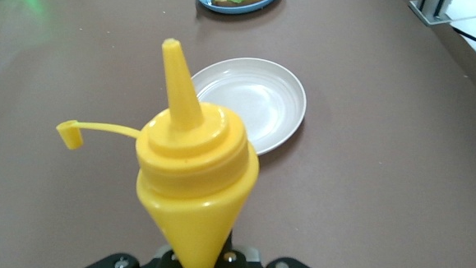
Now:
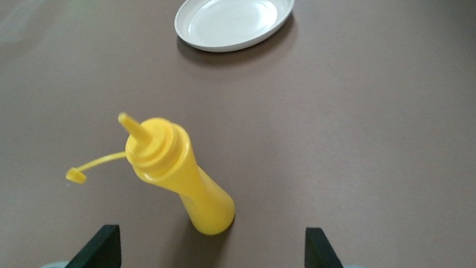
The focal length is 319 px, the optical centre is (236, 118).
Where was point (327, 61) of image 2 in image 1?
[344, 182]
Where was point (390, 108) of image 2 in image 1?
[416, 256]
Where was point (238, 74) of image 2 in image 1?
hidden
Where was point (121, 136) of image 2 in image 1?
hidden
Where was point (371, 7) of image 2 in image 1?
[385, 115]
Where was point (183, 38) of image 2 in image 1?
hidden
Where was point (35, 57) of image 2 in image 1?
[7, 130]
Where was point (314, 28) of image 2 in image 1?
[327, 134]
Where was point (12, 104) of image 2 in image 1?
out of view
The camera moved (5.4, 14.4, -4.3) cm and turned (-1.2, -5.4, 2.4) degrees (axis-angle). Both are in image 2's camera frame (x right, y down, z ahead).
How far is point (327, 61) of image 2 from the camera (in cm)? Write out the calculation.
Match in image 1: (344, 182)
Lens distortion: small
Without the rotation = (344, 182) rotated by (1.2, 5.4, -2.4) degrees = (381, 172)
Disparity in y = 172 - 61 = 111 px
Pixels from centre = 172 - 118 = 54 px
Depth = (focal length * move down - pixels from centre * move ahead) / disparity = (319 * 14.4 - 54 * (-4.3)) / 111 = (4593.6 - (-232.2)) / 111 = 4825.8 / 111 = 43.5 cm
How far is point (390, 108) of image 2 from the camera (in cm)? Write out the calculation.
Match in image 1: (416, 256)
Lens distortion: small
Without the rotation = (416, 256) rotated by (1.2, 5.4, -2.4) degrees = (462, 248)
Disparity in y = 248 - 108 = 140 px
Pixels from centre = 248 - 118 = 130 px
Depth = (focal length * move down - pixels from centre * move ahead) / disparity = (319 * 14.4 - 130 * (-4.3)) / 140 = (4593.6 - (-559)) / 140 = 5152.6 / 140 = 36.8 cm
